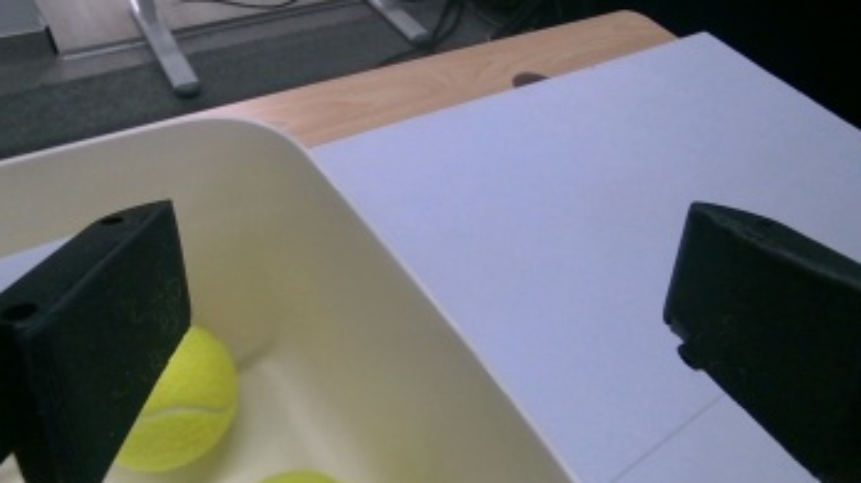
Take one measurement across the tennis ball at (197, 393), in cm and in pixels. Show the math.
True size: about 5.8 cm
Opposite edges: (154, 472), (224, 346)
Size in pixels = sqrt((224 - 154)^2 + (472 - 346)^2) = 144 px
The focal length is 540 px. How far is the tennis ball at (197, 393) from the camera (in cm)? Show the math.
Distance from the camera = focal length * true size / size in pixels = 540 * 5.8 / 144 = 21.8 cm
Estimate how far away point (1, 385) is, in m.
0.06
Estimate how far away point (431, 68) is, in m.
0.54
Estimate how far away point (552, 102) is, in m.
0.49
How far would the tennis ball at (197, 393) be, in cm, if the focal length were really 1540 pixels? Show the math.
Distance from the camera = focal length * true size / size in pixels = 1540 * 5.8 / 144 = 62.0 cm
